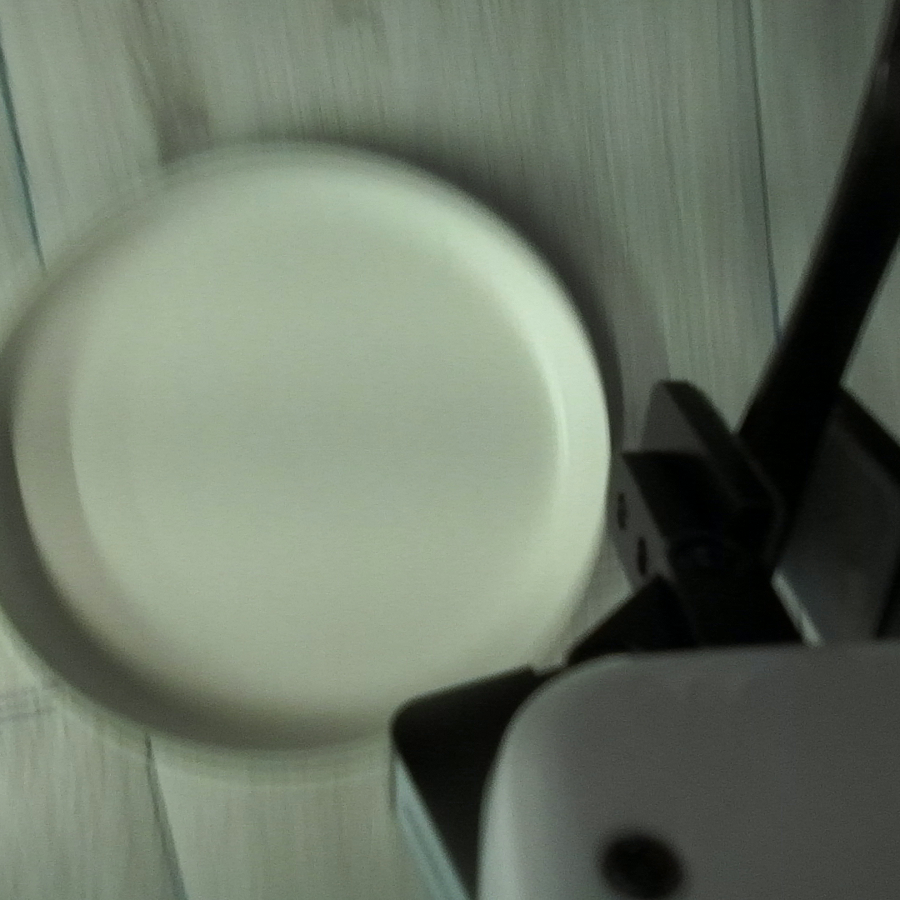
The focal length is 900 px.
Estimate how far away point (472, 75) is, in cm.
36.1
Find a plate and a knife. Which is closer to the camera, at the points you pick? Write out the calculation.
Plate: pixel (309, 450), depth ≈ 36.4 cm
Knife: pixel (878, 216), depth ≈ 11.2 cm
Compare the depths: 11.2 < 36.4
Closer to the camera: knife
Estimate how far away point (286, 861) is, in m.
0.392
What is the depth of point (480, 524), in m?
0.383
